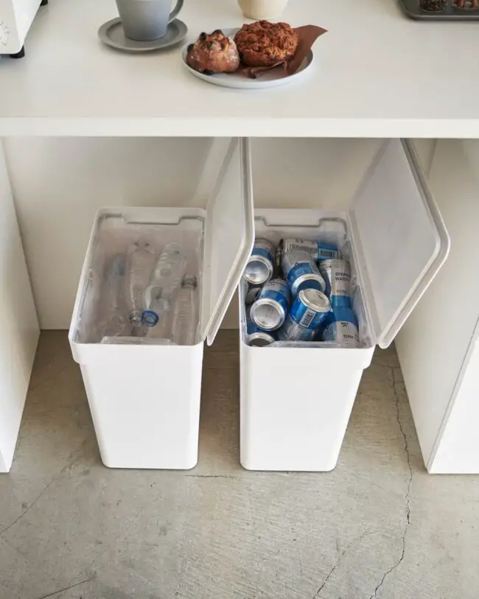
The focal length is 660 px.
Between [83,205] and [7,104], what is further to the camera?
[83,205]

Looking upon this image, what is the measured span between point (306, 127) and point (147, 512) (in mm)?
841

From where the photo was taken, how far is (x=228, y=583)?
125cm

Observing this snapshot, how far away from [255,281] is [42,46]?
0.59 m

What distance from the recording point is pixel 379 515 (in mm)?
1368

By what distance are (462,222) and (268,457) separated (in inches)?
24.4

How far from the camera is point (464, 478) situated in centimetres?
144

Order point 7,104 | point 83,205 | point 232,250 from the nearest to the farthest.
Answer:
point 7,104, point 232,250, point 83,205

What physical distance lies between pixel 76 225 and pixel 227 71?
0.66 m

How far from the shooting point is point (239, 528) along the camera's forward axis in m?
1.34

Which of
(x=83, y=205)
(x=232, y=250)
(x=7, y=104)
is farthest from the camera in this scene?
(x=83, y=205)

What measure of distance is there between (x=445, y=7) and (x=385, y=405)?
870 millimetres

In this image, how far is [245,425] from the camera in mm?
1344

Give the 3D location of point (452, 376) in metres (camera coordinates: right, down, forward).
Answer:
(0.42, 0.15, 1.30)

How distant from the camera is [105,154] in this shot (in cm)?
143

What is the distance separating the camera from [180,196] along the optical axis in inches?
60.2

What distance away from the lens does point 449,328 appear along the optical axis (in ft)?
4.37

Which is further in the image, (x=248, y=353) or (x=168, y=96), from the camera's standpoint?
(x=248, y=353)

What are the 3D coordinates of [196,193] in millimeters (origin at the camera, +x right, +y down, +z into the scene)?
(-99, -243, 1522)

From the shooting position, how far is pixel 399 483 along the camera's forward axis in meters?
1.43

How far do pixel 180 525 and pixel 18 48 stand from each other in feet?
3.03

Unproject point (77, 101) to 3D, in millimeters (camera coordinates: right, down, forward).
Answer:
(-239, -292, 977)
